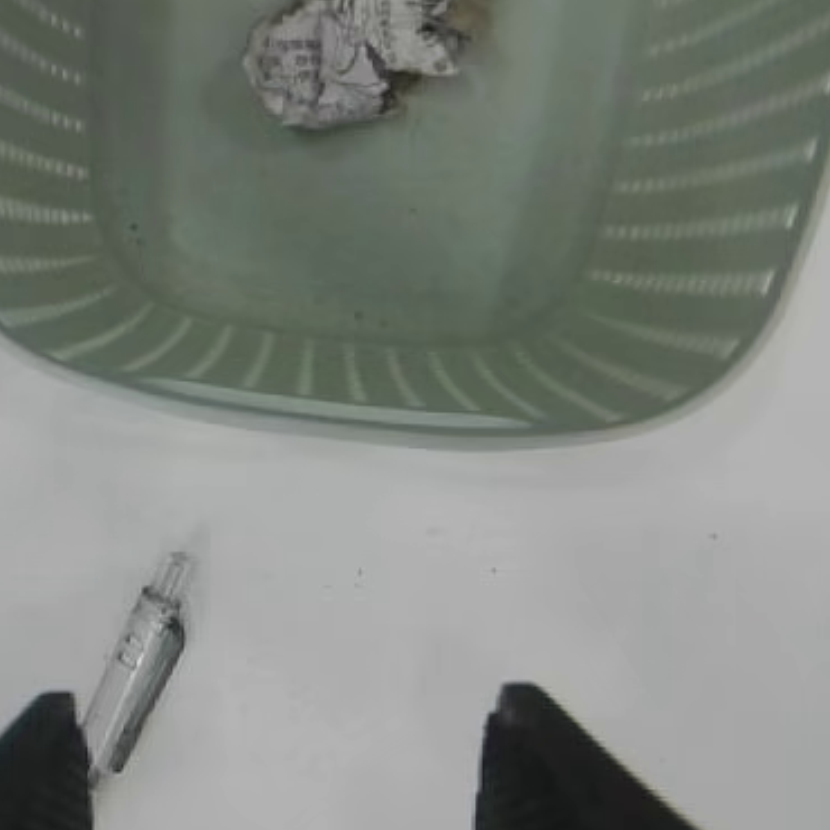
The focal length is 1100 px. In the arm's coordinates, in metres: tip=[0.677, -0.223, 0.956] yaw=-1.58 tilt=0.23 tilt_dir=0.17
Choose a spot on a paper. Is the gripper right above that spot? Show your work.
Paper: at (324, 61)
Where the gripper would land: (291, 462)
Error right in the picture ≈ 0.007 m
Error up in the picture ≈ 0.093 m
Picture right, in the arm's axes = (cos(yaw), sin(yaw)) = (cos(-1.58), sin(-1.58)) = (-0.009, -1.000)
Picture up, in the arm's axes = (-sin(yaw), cos(yaw)) = (1.000, -0.009)
Move = error right × picture right + error up × picture up = 0.007 × (-0.009, -1.000) + 0.093 × (1.000, -0.009) = (0.093, -0.008) m
Goal = tip + move = (0.677, -0.223) + (0.093, -0.008) = (0.770, -0.231) m
Length of the move = √(0.093² + (-0.008)²) = 0.093 m
Lined up (within 0.02 m)? 0.093 ≥ 0.02, so no
